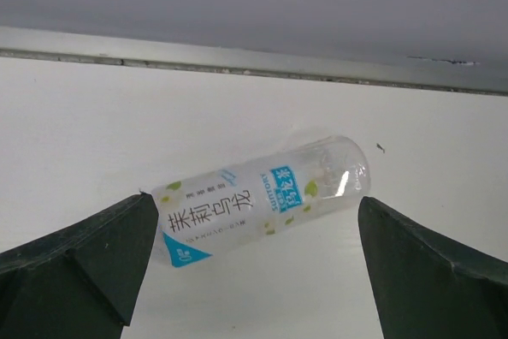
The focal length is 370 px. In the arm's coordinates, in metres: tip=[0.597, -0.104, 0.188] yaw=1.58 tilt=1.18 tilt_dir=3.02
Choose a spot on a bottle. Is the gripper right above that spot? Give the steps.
Bottle: pixel (228, 207)
Going straight down, the gripper lands at: (210, 228)
Offset right in the image ~ 0.012 m
Offset up in the image ~ 0.015 m
Image right, in the arm's axes = (cos(yaw), sin(yaw)) = (cos(1.58), sin(1.58)) = (-0.009, 1.000)
Image up, in the arm's axes = (-sin(yaw), cos(yaw)) = (-1.000, -0.009)
Move = offset right * image right + offset up * image up = 0.012 * (-0.009, 1.000) + 0.015 * (-1.000, -0.009) = (-0.015, 0.012) m
New position = tip + move = (0.597, -0.104) + (-0.015, 0.012) = (0.582, -0.092) m
Length of the move = sqrt((-0.015)**2 + 0.012**2) = 0.019 m
Lined up (within 0.02 m)? 0.019 < 0.02, so yes
